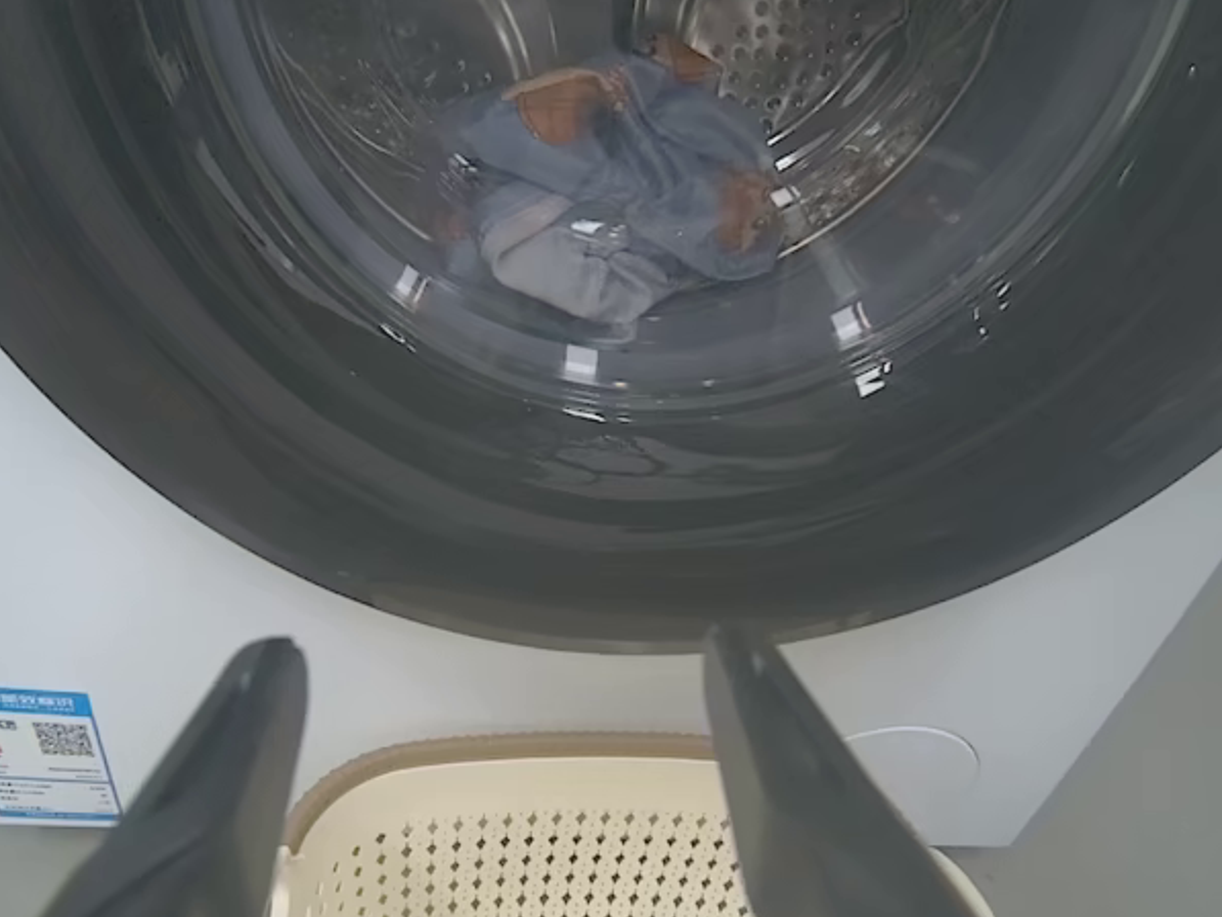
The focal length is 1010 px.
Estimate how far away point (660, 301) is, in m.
0.43
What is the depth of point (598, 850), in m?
0.51
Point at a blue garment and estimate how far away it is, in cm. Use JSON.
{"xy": [592, 207], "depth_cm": 41.3}
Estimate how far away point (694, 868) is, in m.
0.52
